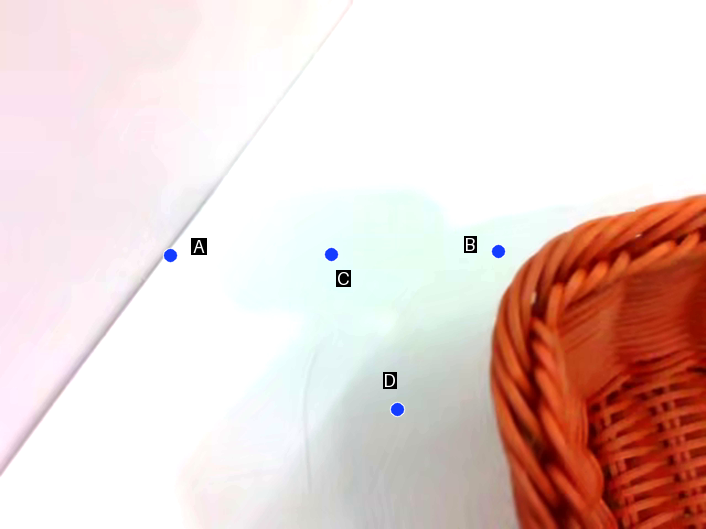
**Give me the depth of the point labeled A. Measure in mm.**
315 millimetres

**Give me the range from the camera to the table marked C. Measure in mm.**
298 millimetres

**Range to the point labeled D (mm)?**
275 millimetres

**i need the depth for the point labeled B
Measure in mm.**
281 millimetres

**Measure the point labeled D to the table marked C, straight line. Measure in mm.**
74 millimetres

